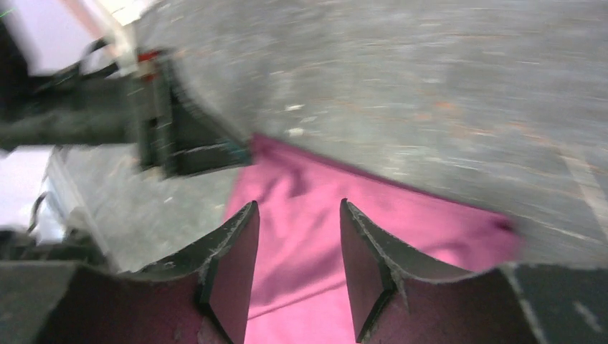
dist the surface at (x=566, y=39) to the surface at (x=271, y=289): 29.1cm.
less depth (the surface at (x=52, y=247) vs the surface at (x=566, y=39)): The surface at (x=566, y=39).
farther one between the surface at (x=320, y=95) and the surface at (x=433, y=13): The surface at (x=320, y=95).
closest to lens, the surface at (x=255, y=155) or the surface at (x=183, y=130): The surface at (x=183, y=130).
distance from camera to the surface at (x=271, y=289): 29.8cm.
